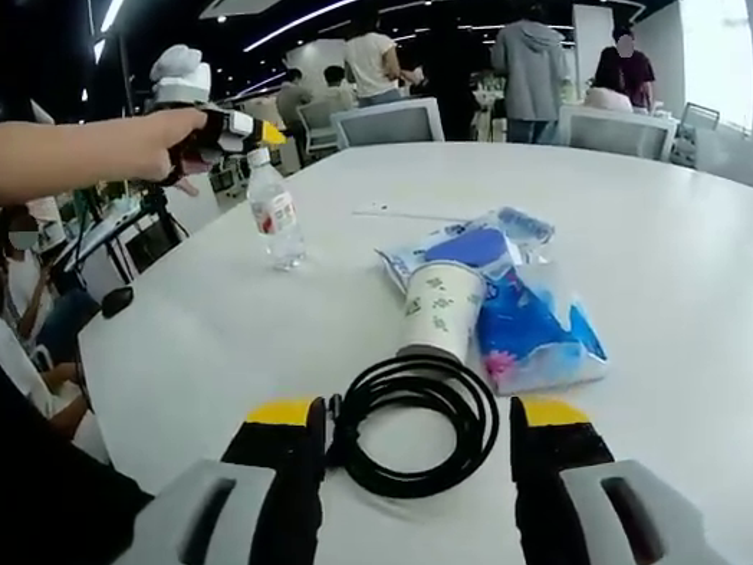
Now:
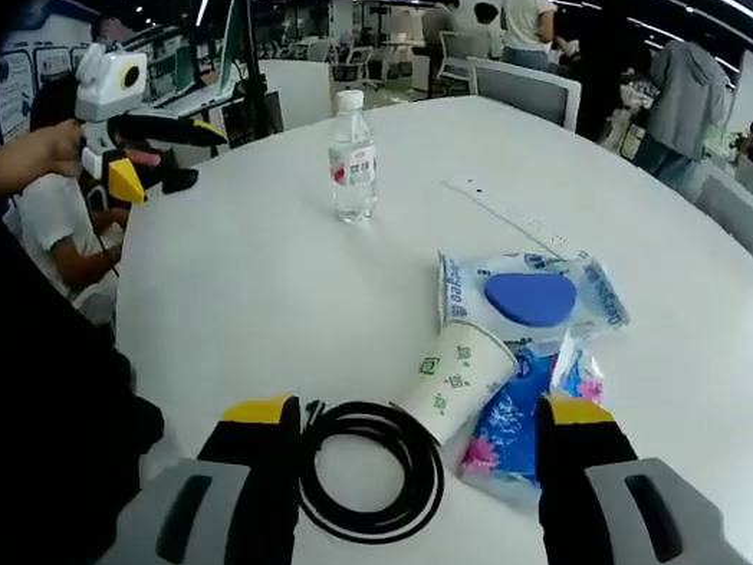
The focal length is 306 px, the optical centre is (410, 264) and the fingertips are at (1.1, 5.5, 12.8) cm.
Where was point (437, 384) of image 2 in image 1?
[428, 312]
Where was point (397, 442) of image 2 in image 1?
[429, 393]
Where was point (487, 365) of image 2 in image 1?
[459, 282]
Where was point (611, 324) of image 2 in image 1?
[541, 239]
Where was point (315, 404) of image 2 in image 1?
[333, 399]
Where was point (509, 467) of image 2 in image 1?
[531, 348]
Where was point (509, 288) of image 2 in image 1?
[445, 251]
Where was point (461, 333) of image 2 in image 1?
[425, 273]
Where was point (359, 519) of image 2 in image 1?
[423, 479]
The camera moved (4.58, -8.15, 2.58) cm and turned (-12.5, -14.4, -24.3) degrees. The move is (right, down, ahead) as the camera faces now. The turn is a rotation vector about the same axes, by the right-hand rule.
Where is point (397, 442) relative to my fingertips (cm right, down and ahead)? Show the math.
Same point in image 1: (429, 393)
Lens distortion: too large to triangulate
Depth ≈ 21.3 cm
Right of the camera ≈ -1.0 cm
Down from the camera ≈ 14.1 cm
From the fingertips = (right, down, depth) − fingertips = (-1.0, 14.1, 21.3) − (1.1, 5.5, 12.8) = (-2.1, 8.6, 8.5) cm
Between the fingers? no
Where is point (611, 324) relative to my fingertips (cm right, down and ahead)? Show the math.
Same point in image 1: (541, 239)
Lens distortion: too large to triangulate
Depth ≈ 28.6 cm
Right of the camera ≈ 22.7 cm
Down from the camera ≈ 6.7 cm
From the fingertips = (right, down, depth) − fingertips = (22.7, 6.7, 28.6) − (1.1, 5.5, 12.8) = (21.6, 1.2, 15.8) cm
Between the fingers? no
